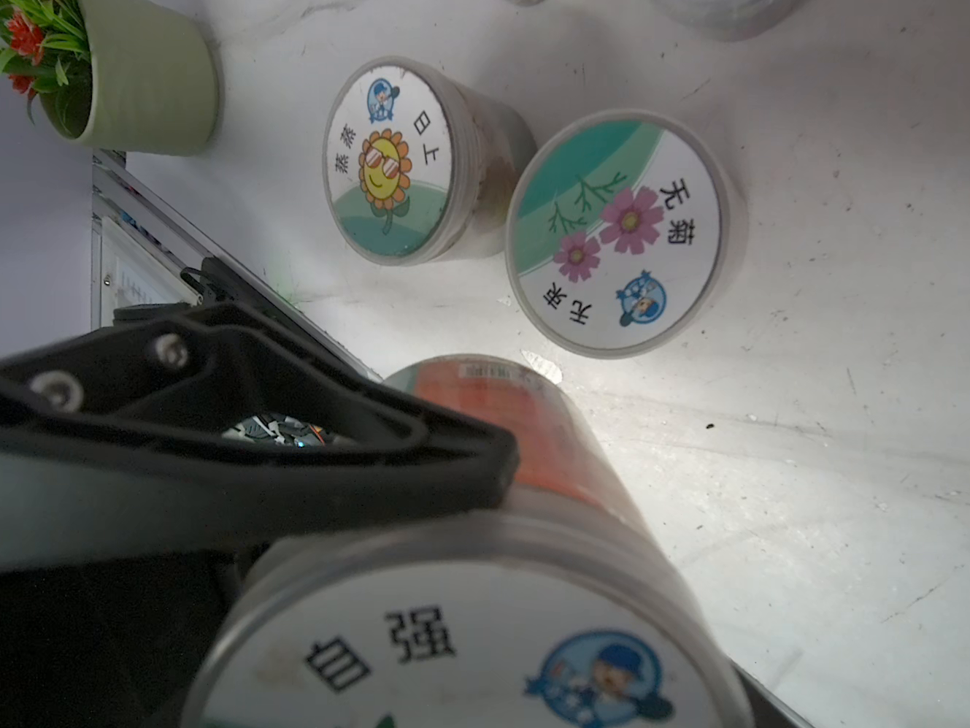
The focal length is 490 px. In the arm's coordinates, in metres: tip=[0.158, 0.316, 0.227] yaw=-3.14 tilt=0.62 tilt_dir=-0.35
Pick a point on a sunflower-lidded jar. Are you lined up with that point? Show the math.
Sunflower-lidded jar: pixel (425, 153)
Where the gripper would land, going straight down: (682, 410)
Offset right in the image: about -0.100 m
Offset up in the image: about 0.113 m
Image right, in the arm's axes = (cos(yaw), sin(yaw)) = (cos(-3.14), sin(-3.14)) = (-1.000, -0.002)
Image up, in the arm's axes = (-sin(yaw), cos(yaw)) = (0.002, -1.000)
Move = offset right * image right + offset up * image up = -0.100 * (-1.000, -0.002) + 0.113 * (0.002, -1.000) = (0.100, -0.113) m
New position = tip + move = (0.158, 0.316) + (0.100, -0.113) = (0.258, 0.203) m
Distance to move = sqrt(0.100^2 + (-0.113)^2) = 0.151 m
Lined up (within 0.02 m)? 0.151 >= 0.02, so no
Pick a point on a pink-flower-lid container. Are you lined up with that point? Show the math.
Pink-flower-lid container: pixel (625, 226)
Where the gripper would land, going straight down: (682, 410)
Offset right in the image: about -0.012 m
Offset up in the image: about 0.084 m
Image right, in the arm's axes = (cos(yaw), sin(yaw)) = (cos(-3.14), sin(-3.14)) = (-1.000, -0.002)
Image up, in the arm's axes = (-sin(yaw), cos(yaw)) = (0.002, -1.000)
Move = offset right * image right + offset up * image up = -0.012 * (-1.000, -0.002) + 0.084 * (0.002, -1.000) = (0.012, -0.084) m
New position = tip + move = (0.158, 0.316) + (0.012, -0.084) = (0.170, 0.232) m
Distance to move = sqrt(0.012^2 + (-0.084)^2) = 0.085 m
Lined up (within 0.02 m)? 0.085 >= 0.02, so no
